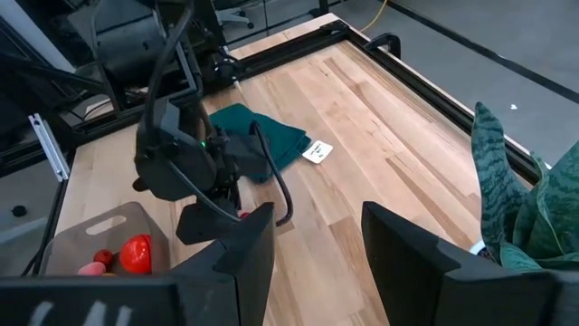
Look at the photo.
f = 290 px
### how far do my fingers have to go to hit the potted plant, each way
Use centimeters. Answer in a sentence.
Head 16.9 centimeters to the right, 6.2 centimeters down and 9.9 centimeters forward.

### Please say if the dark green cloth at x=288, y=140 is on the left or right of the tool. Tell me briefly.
Left, I think.

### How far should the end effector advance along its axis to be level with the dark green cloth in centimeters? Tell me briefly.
Roughly 42.1 centimeters.

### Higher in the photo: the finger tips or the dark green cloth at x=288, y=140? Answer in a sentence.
In the photo, the dark green cloth at x=288, y=140 appears higher than the finger tips.

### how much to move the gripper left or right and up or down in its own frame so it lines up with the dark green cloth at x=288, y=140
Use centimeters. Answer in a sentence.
The alignment correction needed for the dark green cloth at x=288, y=140 in the end effector's frame is 2.5 centimeters to the left and 9.6 centimeters down.

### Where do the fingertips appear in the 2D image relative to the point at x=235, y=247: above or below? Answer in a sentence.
The fingertips appear above the point at x=235, y=247 in the 2D image.

